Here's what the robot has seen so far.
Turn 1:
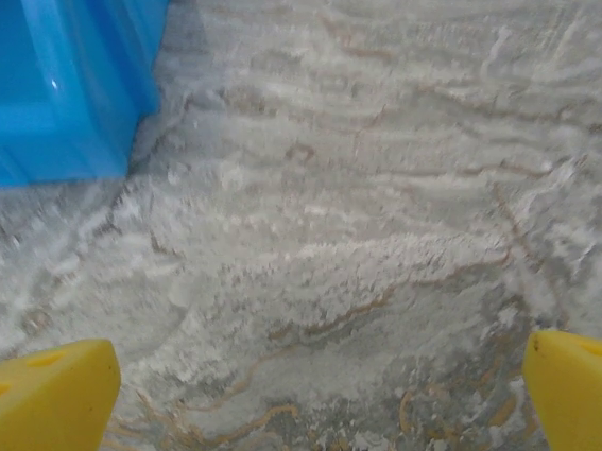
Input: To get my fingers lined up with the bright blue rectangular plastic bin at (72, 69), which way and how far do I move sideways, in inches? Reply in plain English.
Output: Probably 3.4 inches to the left.
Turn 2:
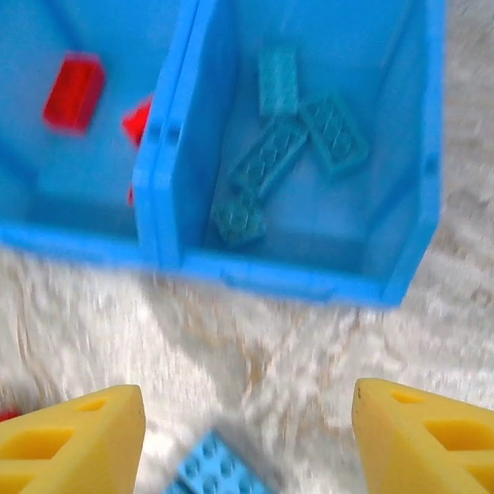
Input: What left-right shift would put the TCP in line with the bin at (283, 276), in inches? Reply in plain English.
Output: Should be 1.0 inches to the right.
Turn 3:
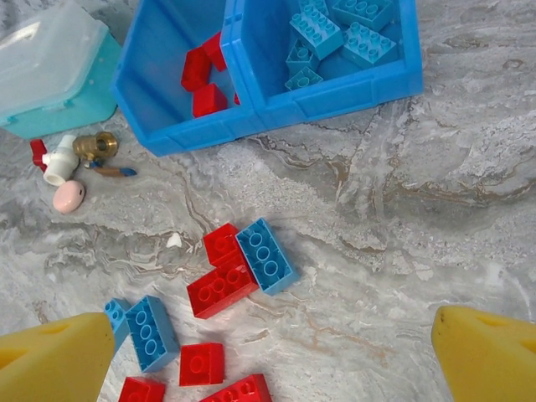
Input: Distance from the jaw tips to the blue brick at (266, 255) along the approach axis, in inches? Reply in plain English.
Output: Roughly 7.1 inches.
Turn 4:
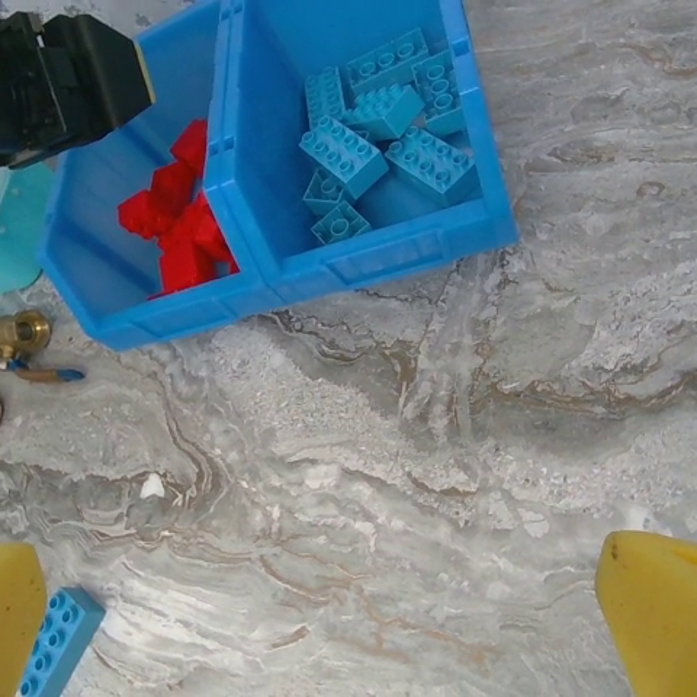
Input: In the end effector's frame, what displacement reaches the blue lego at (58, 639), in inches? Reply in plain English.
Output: 6.6 inches to the left, 10.2 inches down and 7.3 inches forward in the gripper frame.
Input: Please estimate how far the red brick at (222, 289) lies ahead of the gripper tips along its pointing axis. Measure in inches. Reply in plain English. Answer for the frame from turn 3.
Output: 6.7 inches ahead.
